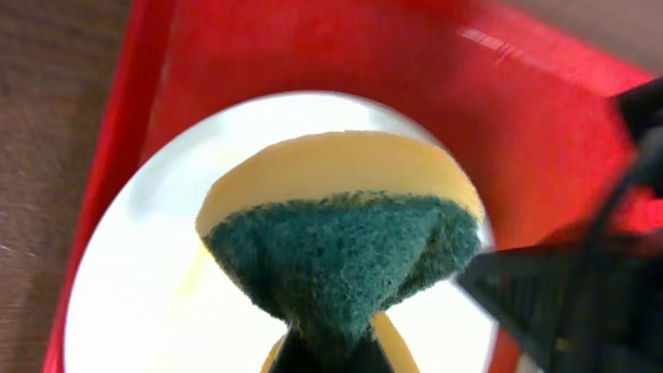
1. Identify whichever of the point at x=598, y=238 and the point at x=353, y=9 lies farther from the camera.
the point at x=353, y=9
2. Report the depth value at the point at x=288, y=41. (in centimeters) Roughly is fine. Write numbers in words.
nineteen centimetres
3. From the point at x=631, y=220, how far is the point at x=98, y=135, in centimeters? Roughly is fine. Write numbers in words.
thirty-three centimetres
4. Which one is more distant from the lens: the point at x=547, y=358 or the point at x=302, y=341?
the point at x=547, y=358
